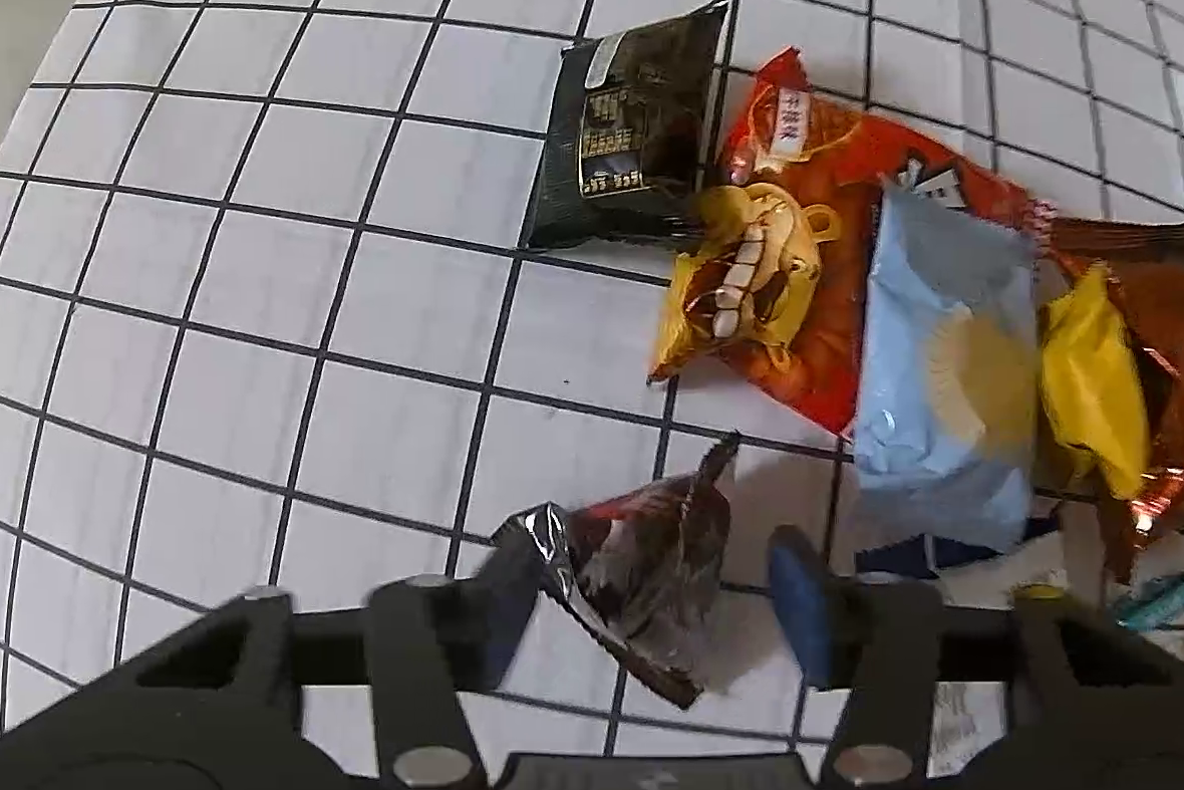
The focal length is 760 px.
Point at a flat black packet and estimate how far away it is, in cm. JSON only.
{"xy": [638, 137], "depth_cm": 17.4}
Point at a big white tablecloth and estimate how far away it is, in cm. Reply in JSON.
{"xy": [281, 259], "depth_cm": 19.5}
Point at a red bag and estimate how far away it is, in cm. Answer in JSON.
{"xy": [804, 211], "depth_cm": 17.2}
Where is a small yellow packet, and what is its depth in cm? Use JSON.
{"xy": [1087, 380], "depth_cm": 16.1}
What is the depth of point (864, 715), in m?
0.067
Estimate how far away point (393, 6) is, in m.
0.219
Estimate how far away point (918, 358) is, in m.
0.162
